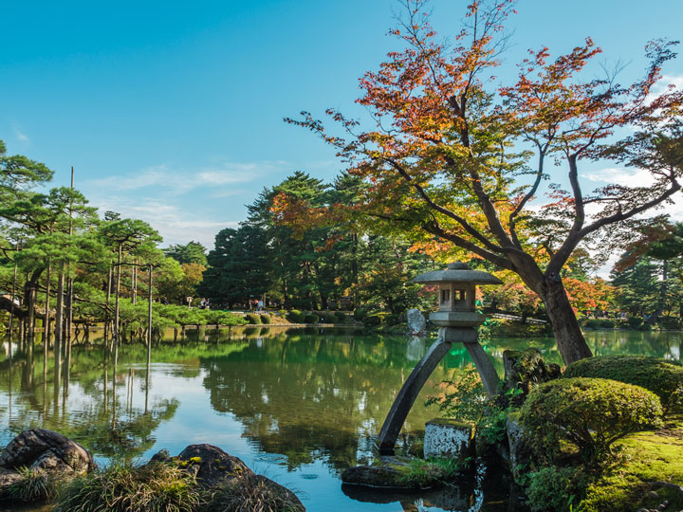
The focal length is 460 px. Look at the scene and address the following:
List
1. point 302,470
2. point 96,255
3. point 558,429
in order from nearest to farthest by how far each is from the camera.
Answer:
point 558,429 → point 302,470 → point 96,255

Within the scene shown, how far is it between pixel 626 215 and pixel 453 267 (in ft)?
10.2

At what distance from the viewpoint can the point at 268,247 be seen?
115 ft

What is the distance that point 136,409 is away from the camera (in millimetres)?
7102

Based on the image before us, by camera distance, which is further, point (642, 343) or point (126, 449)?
point (642, 343)

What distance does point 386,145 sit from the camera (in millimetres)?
7102

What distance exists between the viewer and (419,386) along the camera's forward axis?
221 inches

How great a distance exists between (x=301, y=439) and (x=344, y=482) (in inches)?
59.3

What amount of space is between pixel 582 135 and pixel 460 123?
191cm

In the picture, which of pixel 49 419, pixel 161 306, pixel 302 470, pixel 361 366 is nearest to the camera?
pixel 302 470

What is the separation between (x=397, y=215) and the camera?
722 centimetres

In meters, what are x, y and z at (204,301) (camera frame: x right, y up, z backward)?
(-10.12, -3.33, -33.78)

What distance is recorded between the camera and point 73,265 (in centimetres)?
1469

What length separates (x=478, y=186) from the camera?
7.35m

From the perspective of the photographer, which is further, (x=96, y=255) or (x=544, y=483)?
(x=96, y=255)

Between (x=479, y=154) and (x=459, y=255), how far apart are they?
262 cm

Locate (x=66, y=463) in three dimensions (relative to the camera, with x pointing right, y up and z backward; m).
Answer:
(-2.50, -1.88, -4.16)

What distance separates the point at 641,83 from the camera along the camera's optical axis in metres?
6.68

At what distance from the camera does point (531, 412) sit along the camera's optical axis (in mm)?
3227

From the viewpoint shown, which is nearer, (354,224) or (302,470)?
(302,470)

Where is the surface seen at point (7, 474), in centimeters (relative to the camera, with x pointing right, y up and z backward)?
(-285, -186, -390)

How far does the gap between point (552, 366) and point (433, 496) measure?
2.22 metres

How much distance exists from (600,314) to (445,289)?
116 feet
